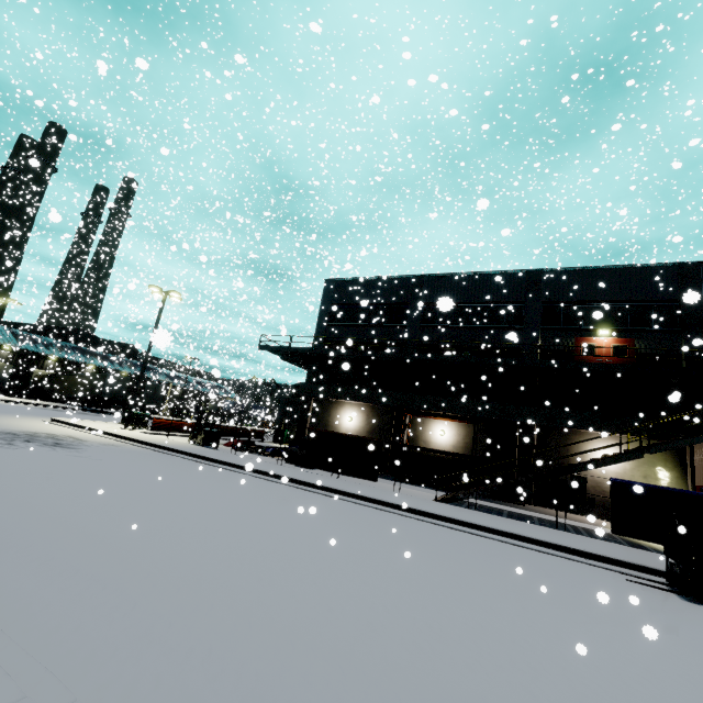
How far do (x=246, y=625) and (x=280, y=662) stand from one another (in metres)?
0.78

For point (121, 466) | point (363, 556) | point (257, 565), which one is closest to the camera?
point (257, 565)

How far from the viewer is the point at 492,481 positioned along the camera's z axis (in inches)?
805

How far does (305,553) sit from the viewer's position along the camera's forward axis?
23.2 feet

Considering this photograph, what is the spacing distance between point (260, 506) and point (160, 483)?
3.44 meters

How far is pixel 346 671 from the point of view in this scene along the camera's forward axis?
376 centimetres

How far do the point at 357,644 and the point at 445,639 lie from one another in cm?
131

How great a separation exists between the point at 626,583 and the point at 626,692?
5.82 meters

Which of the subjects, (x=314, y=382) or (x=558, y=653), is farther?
(x=314, y=382)

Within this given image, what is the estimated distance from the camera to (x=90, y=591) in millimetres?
4473

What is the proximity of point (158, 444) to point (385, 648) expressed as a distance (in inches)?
695

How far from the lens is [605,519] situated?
1903cm

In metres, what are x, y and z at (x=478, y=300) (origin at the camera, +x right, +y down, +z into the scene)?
(9.08, -3.66, 25.16)

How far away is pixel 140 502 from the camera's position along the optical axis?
8.66m

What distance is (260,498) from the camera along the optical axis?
445 inches

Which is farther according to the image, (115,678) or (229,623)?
(229,623)

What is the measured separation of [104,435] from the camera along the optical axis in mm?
20109

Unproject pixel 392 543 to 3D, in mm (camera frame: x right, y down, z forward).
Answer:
(1026, 4776, 8758)

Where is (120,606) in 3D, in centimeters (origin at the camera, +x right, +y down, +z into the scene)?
(-280, 309, 425)

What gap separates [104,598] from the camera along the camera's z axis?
14.4 ft

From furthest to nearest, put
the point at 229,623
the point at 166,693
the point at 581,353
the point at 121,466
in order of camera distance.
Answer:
1. the point at 581,353
2. the point at 121,466
3. the point at 229,623
4. the point at 166,693

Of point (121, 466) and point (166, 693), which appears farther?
point (121, 466)

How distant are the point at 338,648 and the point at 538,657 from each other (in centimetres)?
276
